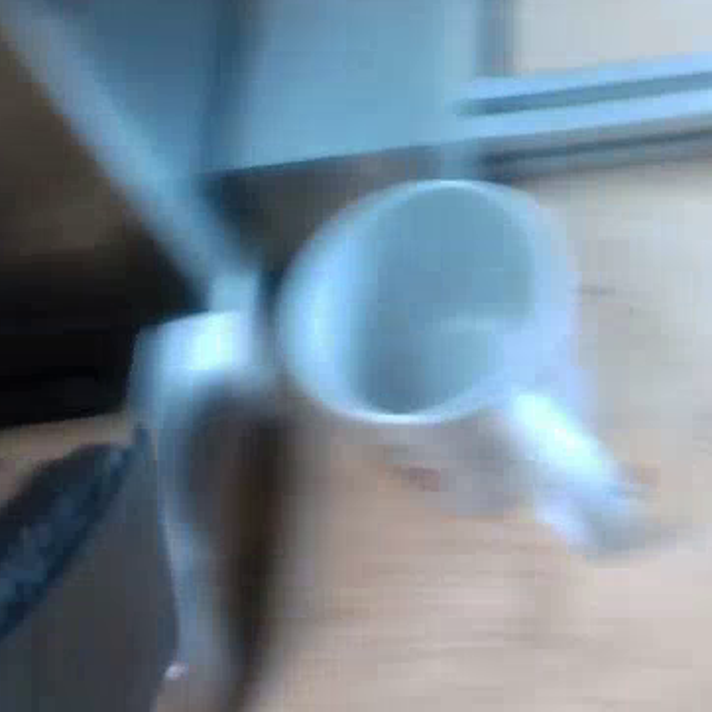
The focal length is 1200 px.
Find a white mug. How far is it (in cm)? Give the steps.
Pixel: (425, 323)
Edges: (391, 190), (483, 509)
Size in the image = sqrt((483 - 391)**2 + (509 - 190)**2) = 332 px
Actual size ~ 11.3 cm
Depth = focal length * actual size / size in the image = 1200 * 11.3 / 332 = 40.8 cm
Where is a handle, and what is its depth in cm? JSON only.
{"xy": [587, 500], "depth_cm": 33.8}
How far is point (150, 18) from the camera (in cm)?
38.7
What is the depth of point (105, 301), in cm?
41.2
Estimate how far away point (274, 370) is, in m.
0.460
